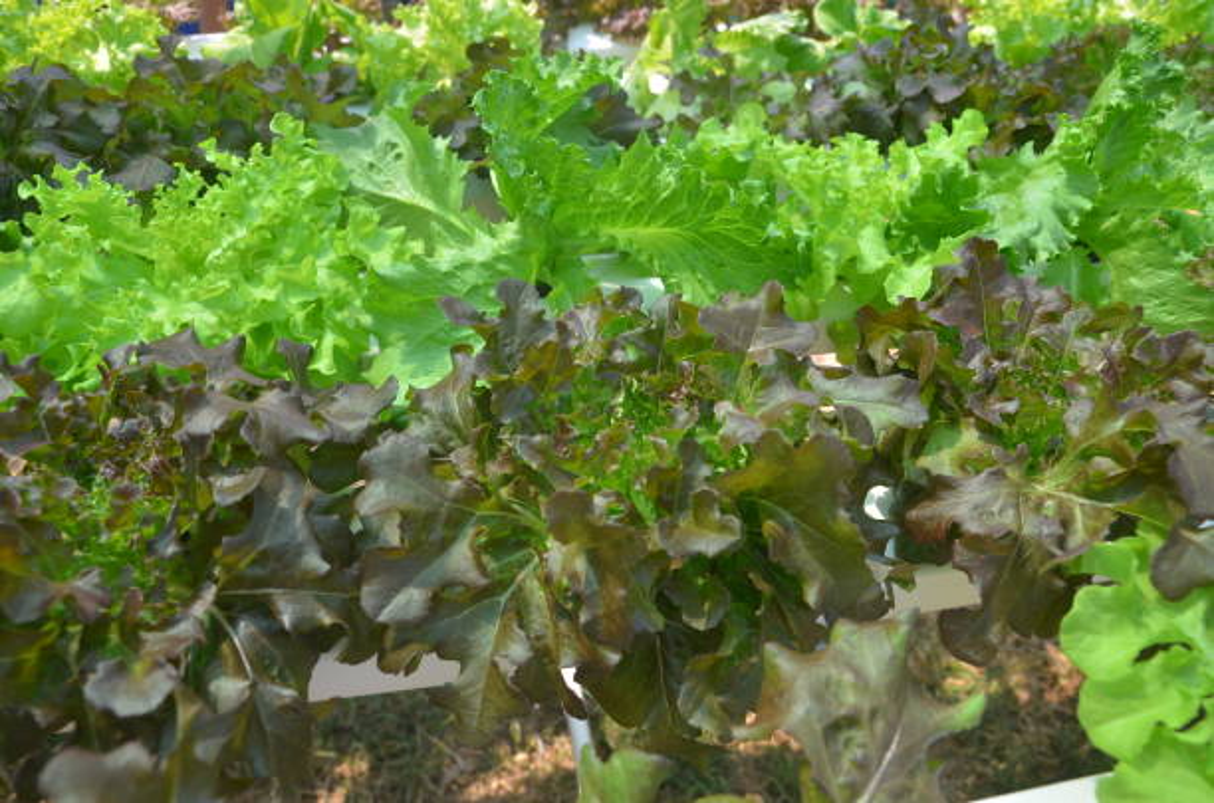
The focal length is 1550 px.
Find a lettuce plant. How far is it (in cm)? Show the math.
Position in the image: (1149, 661)
Opposite edges: (1149, 530), (1149, 796)
Span in the image = 796 - 530 = 266 px
True span ≈ 13.7 cm
Distance = focal length × true span / span in the image = 1550 × 13.7 / 266 = 79.8 cm
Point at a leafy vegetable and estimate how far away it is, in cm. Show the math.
Position in the image: (1036, 437)
Opposite edges: (992, 246), (1044, 635)
Span in the image = √((1044 - 992)² + (635 - 246)²) = 392 px
True span ≈ 22.5 cm
Distance = focal length × true span / span in the image = 1550 × 22.5 / 392 = 89.0 cm
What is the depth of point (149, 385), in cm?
87.8
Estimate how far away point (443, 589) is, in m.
0.81
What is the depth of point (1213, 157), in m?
1.21
